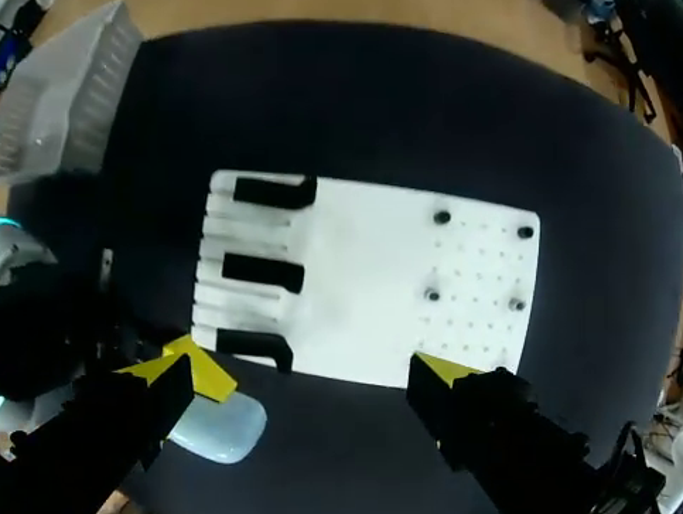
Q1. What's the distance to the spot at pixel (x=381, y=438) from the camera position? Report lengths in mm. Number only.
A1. 236

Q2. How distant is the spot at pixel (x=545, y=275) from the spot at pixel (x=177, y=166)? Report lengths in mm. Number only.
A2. 362

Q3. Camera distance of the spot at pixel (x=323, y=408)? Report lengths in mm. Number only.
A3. 239

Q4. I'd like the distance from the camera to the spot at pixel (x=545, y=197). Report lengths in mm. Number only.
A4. 228

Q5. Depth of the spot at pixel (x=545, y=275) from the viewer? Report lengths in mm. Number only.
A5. 227

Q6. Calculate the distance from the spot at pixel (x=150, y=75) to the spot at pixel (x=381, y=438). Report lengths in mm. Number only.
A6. 467

